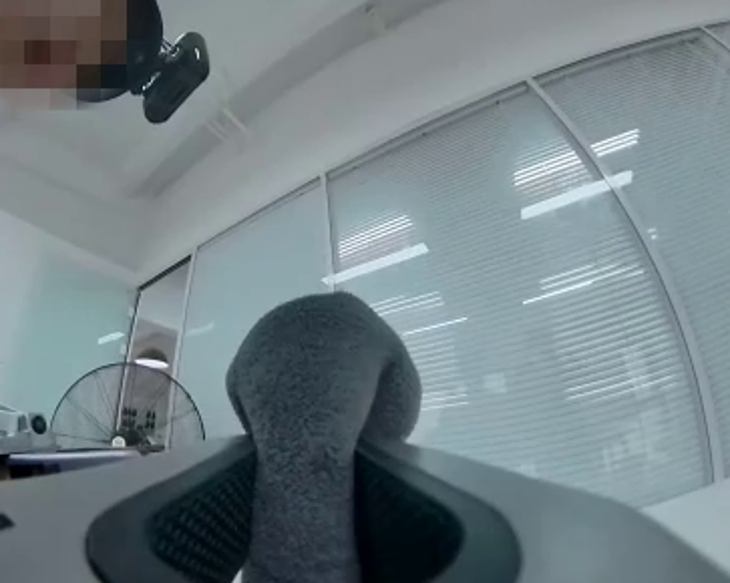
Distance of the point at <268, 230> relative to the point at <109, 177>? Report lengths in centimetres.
Around 211.6 cm.
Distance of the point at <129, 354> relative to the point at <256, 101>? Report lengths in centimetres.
Around 221.2 cm.
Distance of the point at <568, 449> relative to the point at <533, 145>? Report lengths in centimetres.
Around 96.9 cm.
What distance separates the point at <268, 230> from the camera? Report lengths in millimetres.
Its depth is about 1488 mm.
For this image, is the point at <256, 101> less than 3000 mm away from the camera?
yes
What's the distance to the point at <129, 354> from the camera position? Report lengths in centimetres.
Looks like 187.6 cm.
